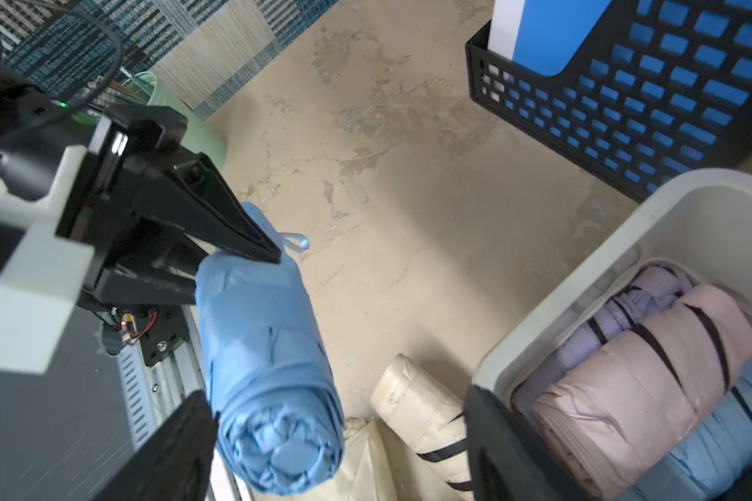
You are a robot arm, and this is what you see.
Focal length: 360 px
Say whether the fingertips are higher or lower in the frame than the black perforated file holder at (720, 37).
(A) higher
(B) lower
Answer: (B)
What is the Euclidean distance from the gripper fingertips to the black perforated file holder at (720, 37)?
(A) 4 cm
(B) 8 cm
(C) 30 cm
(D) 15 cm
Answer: (C)
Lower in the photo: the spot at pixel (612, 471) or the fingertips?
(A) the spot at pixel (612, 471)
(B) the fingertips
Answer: (A)
